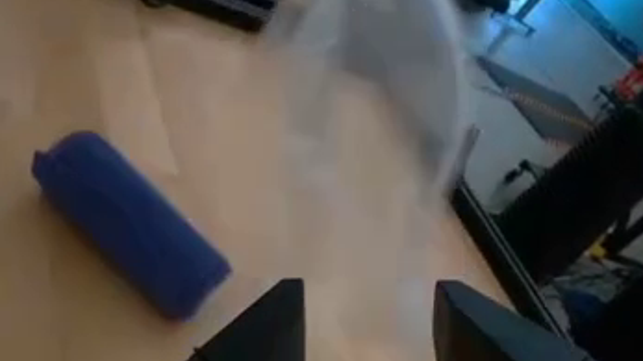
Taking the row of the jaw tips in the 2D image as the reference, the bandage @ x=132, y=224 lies above it.
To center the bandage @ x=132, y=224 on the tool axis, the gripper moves 10.1 centimeters to the left and 6.1 centimeters down.
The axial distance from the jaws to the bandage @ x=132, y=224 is 17.9 centimeters.
